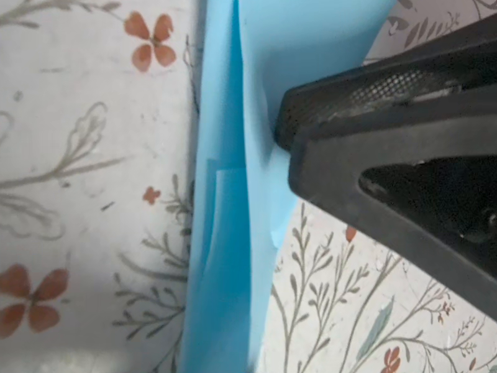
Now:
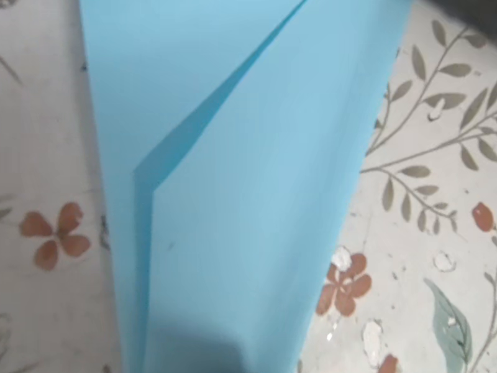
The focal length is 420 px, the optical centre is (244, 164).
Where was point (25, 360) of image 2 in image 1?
[114, 152]
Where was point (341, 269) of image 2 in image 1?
hidden
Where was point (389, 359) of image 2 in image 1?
hidden
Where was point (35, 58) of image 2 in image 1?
out of view
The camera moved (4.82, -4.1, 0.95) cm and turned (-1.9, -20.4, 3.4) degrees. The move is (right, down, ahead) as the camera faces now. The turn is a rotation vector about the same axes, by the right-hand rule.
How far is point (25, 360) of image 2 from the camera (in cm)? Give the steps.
Match in image 1: (114, 152)
Lens distortion: small, but non-square pixels can throw off triangulation
Depth: about 8.3 cm
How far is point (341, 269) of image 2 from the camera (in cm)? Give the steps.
Match in image 1: hidden, so can't triangulate
Depth: about 10.5 cm
